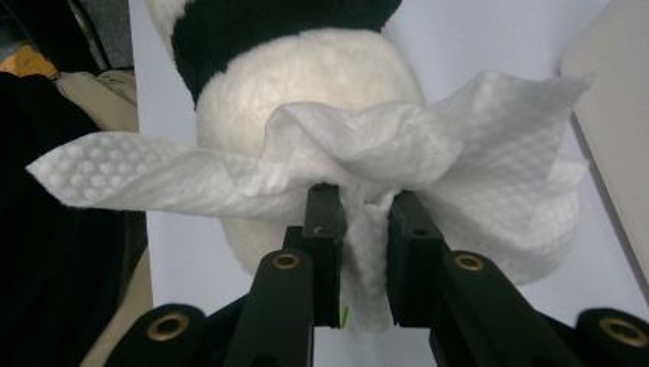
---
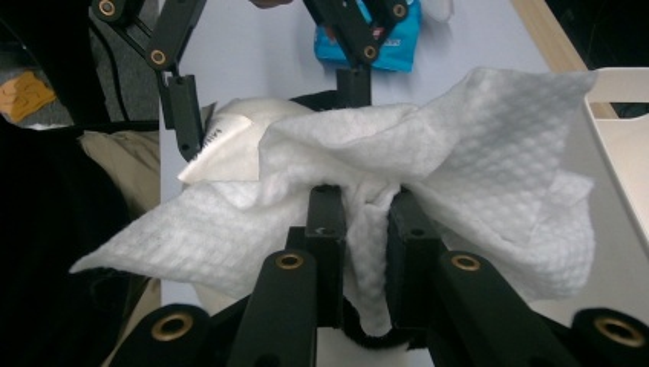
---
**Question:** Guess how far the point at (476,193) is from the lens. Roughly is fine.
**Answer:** 9cm

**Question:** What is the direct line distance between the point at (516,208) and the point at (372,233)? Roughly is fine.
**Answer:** 4cm

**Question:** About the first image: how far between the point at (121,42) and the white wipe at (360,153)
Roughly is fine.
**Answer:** 131cm

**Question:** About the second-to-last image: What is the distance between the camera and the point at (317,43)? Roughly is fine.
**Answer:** 13cm

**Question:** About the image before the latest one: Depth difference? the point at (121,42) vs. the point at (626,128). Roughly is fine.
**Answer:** 88cm

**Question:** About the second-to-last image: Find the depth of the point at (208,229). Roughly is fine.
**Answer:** 22cm

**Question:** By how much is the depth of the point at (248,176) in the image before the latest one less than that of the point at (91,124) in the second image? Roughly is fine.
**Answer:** 44cm

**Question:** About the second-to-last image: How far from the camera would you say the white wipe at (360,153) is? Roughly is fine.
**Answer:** 8cm

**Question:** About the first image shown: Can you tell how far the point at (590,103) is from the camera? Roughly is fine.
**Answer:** 24cm

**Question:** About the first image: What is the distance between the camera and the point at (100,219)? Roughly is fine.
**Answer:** 29cm

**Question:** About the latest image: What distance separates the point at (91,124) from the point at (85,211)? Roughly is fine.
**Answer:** 25cm

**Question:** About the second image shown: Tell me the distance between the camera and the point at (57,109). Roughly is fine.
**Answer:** 107cm

